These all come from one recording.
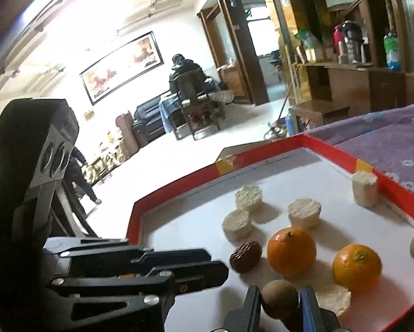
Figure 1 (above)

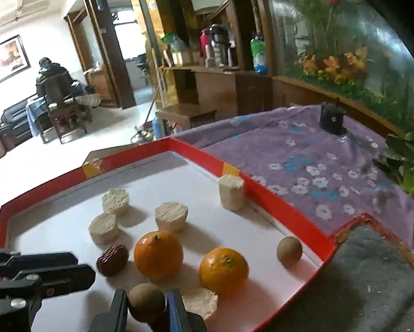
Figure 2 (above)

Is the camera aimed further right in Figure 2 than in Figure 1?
Yes.

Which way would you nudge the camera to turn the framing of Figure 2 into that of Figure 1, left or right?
Left.

